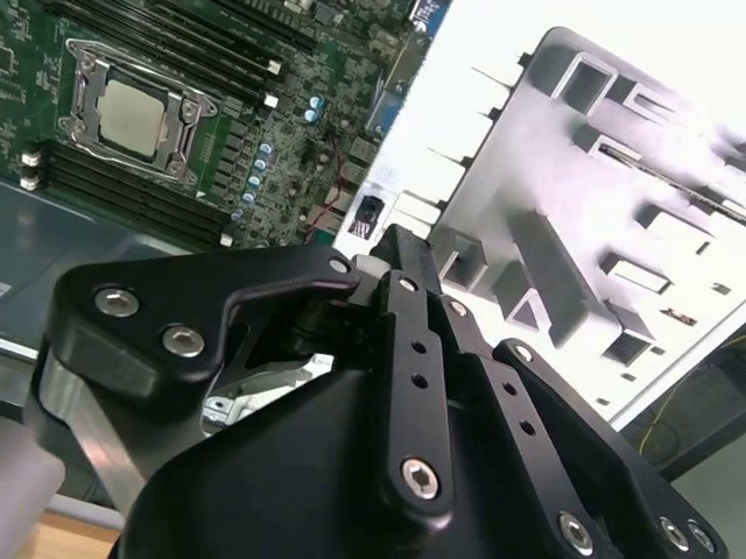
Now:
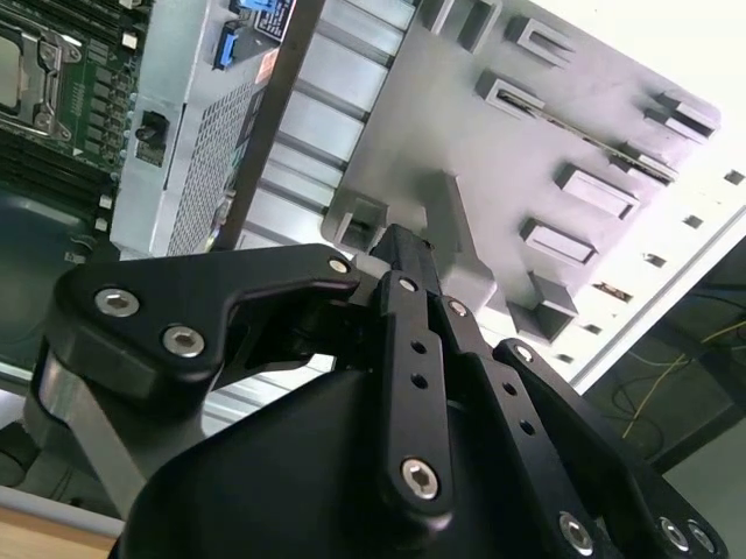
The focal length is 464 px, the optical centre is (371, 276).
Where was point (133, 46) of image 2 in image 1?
[274, 105]
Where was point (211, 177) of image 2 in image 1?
hidden
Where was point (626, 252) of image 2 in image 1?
[697, 282]
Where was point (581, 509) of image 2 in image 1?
on the gripper
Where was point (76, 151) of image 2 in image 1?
[199, 194]
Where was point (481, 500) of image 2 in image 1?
on the gripper
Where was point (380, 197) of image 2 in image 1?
[474, 234]
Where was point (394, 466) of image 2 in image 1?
on the gripper
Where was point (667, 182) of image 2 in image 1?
[745, 223]
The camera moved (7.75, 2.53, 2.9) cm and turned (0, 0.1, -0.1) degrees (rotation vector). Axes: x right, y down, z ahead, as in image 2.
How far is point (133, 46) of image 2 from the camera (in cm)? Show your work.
Same point in image 1: (274, 105)
Lens distortion: small
Corrected for the turn = (274, 105) rotated by (0, -0.1, 0.1) degrees = (273, 105)
Parallax in x = 273 - 133 = 140 px
Pixels from centre = 273 - 371 = -98 px
Depth = (focal length * move right - pixels from centre * move ahead) / parallax = (464 * 7.75 - (-98) * 2.9) / 140 = (3596 - (-284.2)) / 140 = 3880.2 / 140 = 27.7 cm
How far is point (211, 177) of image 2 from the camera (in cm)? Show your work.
Same point in image 1: hidden, so can't triangulate
Estimated depth: about 25.3 cm
